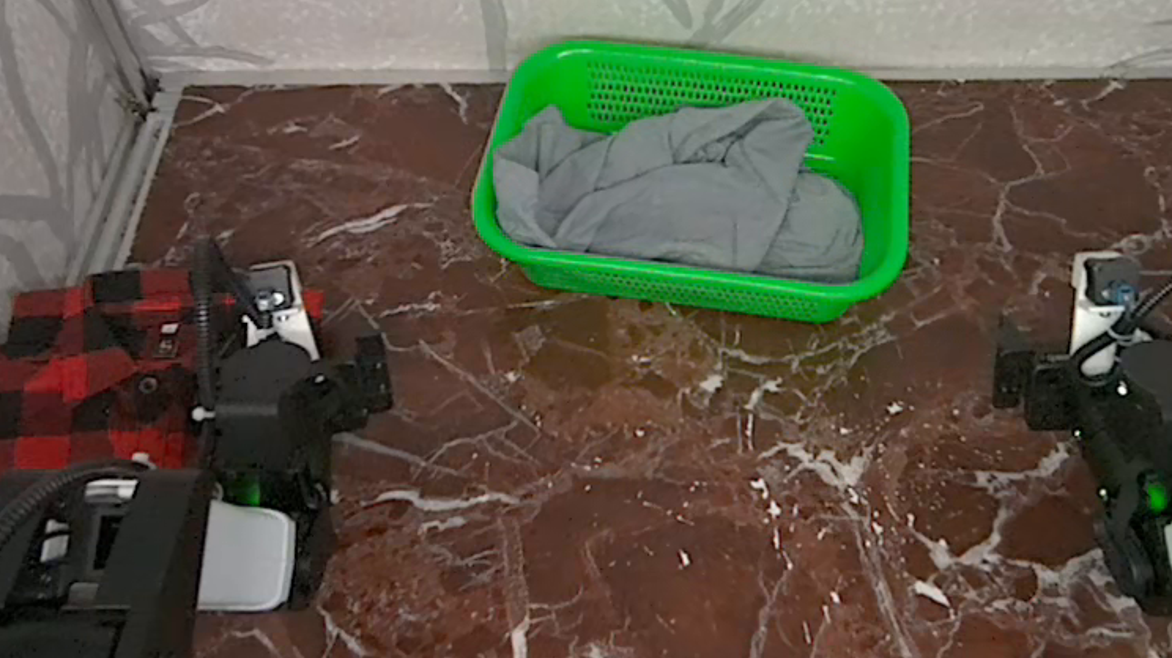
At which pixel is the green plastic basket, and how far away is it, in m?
(709, 183), 1.093 m
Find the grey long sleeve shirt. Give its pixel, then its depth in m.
(723, 186), 1.092 m
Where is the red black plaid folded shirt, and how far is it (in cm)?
(104, 367), 91.6 cm
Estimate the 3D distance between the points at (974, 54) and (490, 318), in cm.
61.9
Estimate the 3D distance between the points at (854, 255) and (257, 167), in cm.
60.1
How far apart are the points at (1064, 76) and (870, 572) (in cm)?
63.1
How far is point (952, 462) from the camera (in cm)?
96.6
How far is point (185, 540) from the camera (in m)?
0.502
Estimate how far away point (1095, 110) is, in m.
1.227
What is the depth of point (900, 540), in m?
0.926
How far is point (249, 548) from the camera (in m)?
0.649
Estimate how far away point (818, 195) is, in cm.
109.1
